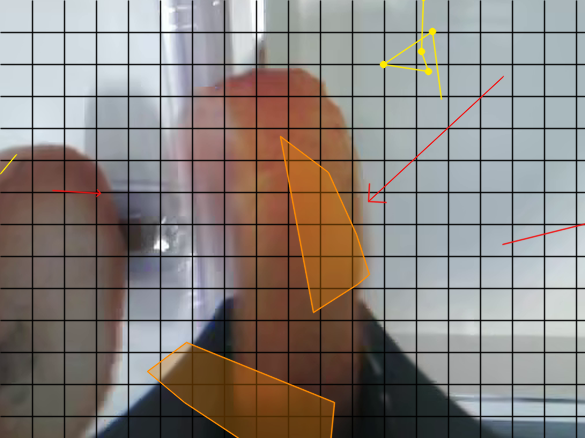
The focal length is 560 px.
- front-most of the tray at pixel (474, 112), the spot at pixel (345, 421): the spot at pixel (345, 421)
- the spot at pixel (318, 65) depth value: 17.4 cm
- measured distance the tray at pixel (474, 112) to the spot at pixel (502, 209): 3.7 cm
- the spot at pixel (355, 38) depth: 16.9 cm
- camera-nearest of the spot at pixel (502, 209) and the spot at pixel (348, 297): the spot at pixel (348, 297)
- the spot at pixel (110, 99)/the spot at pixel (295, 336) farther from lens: the spot at pixel (110, 99)
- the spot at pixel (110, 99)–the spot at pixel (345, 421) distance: 13.8 cm
